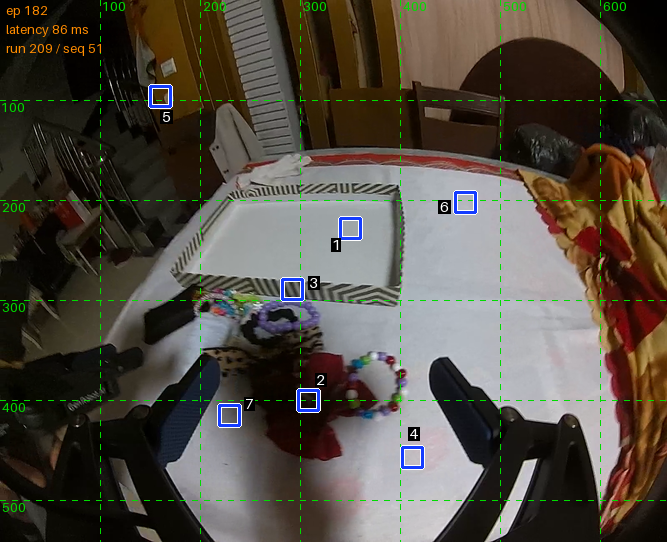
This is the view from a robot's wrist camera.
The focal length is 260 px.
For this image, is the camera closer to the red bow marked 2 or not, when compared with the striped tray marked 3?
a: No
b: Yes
b
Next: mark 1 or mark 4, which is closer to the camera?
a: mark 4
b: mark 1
a
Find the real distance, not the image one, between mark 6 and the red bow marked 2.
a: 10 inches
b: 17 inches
b
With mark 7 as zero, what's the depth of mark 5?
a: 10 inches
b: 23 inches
b
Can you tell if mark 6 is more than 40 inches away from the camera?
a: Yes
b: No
b
